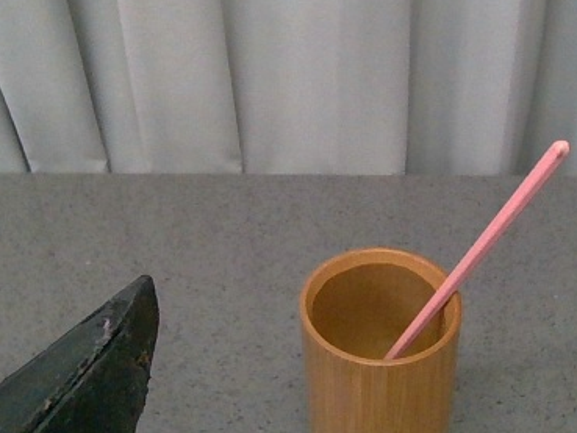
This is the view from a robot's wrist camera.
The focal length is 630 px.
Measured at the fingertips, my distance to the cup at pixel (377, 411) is 22 cm.
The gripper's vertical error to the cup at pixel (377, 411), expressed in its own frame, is 18 cm down.
